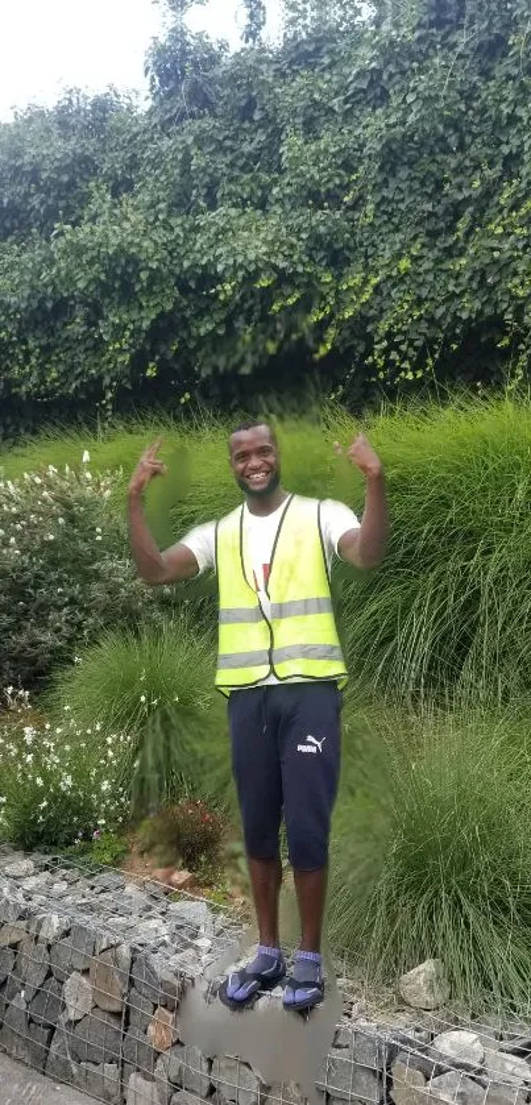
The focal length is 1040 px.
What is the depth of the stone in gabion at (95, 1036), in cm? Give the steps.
Opposite edges: (95, 1009), (95, 1064)
True size ≈ 17.9 cm
Size in the image = 1064 - 1009 = 55 px
Depth = focal length * true size / size in the image = 1040 * 17.9 / 55 = 338.5 cm
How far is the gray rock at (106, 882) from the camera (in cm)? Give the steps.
Opposite edges: (92, 882), (124, 882)
True size ≈ 12.0 cm
Size in the image = 124 - 92 = 32 px
Depth = focal length * true size / size in the image = 1040 * 12.0 / 32 = 390.0 cm
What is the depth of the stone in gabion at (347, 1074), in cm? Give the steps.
Opposite edges: (319, 1084), (382, 1084)
True size ≈ 16.6 cm
Size in the image = 382 - 319 = 63 px
Depth = focal length * true size / size in the image = 1040 * 16.6 / 63 = 274.0 cm
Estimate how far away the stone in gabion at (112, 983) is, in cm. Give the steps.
Opposite edges: (118, 945), (110, 1013)
True size ≈ 21.8 cm
Size in the image = sqrt((118 - 110)^2 + (1013 - 945)^2) = 68 px
Depth = focal length * true size / size in the image = 1040 * 21.8 / 68 = 333.4 cm
